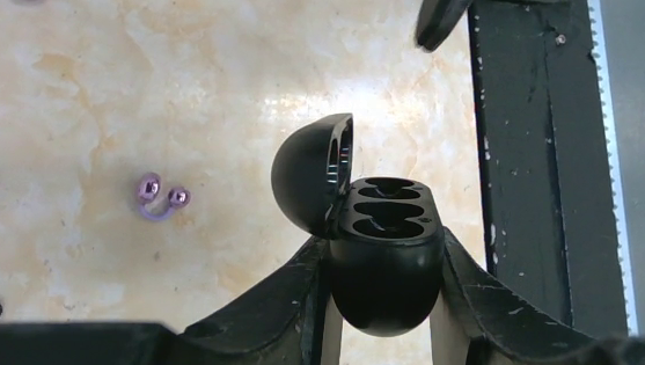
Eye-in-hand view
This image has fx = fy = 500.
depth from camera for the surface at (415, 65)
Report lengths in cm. Estimated at 36.5 centimetres.
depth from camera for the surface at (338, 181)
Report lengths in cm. Estimated at 11.7 centimetres.
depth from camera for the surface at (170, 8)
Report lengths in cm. Estimated at 32.9 centimetres.
